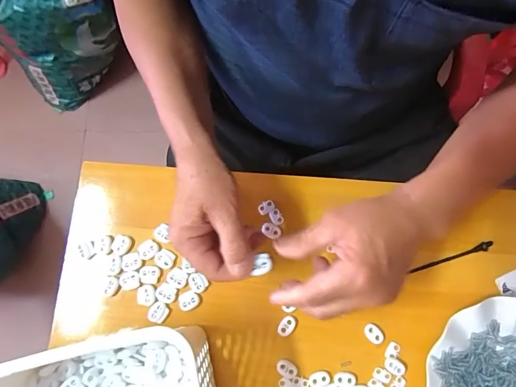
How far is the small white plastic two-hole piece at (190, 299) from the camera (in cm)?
37.8
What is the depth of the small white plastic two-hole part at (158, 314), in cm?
37.6
